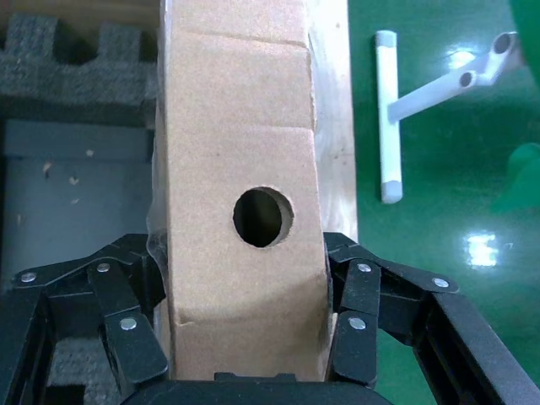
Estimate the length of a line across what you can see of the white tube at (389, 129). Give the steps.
Real size ≈ 55.0 cm
Edge pixels: (385, 30), (392, 202)
Size in the image = √((392 − 385)² + (202 − 30)²) = 172 px
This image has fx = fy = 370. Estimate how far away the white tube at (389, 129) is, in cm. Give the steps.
Distance from the camera = focal length × real size ÷ size in the image = 370 × 55.0 ÷ 172 = 118.3 cm
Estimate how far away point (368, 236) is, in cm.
119.0
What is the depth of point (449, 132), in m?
1.237
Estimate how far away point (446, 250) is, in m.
1.231
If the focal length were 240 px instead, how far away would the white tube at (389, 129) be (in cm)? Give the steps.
Distance from the camera = focal length × real size ÷ size in the image = 240 × 55.0 ÷ 172 = 76.7 cm
